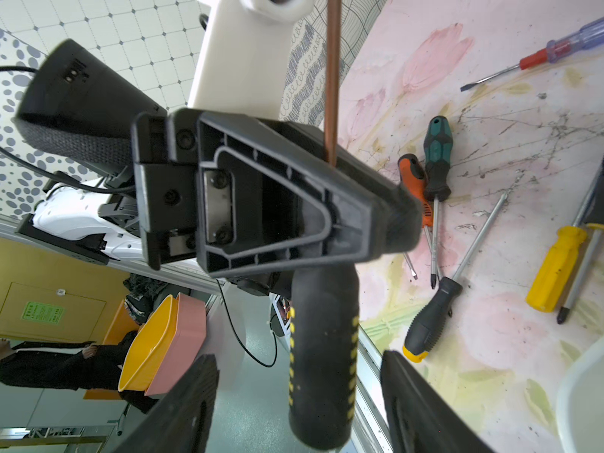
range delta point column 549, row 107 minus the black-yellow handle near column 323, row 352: 17.6 centimetres
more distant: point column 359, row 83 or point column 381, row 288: point column 359, row 83
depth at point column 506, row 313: 23.8 centimetres
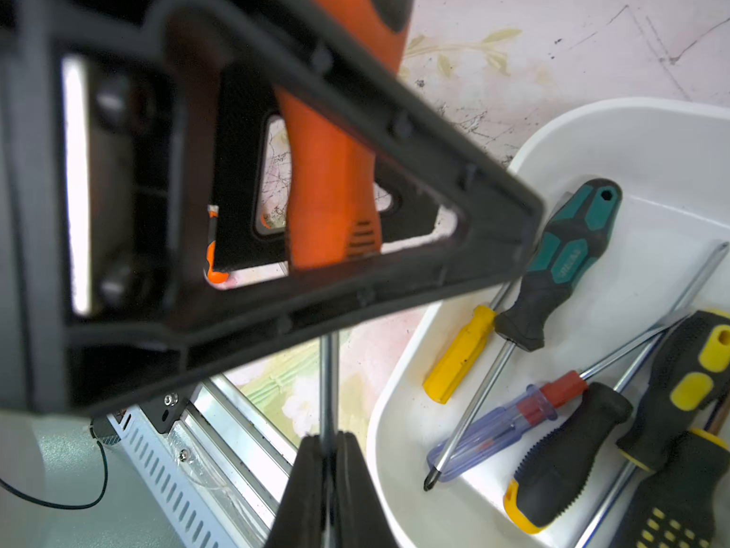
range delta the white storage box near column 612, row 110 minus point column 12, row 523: -16.2 centimetres
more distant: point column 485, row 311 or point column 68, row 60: point column 485, row 311
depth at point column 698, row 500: 17.4 centimetres
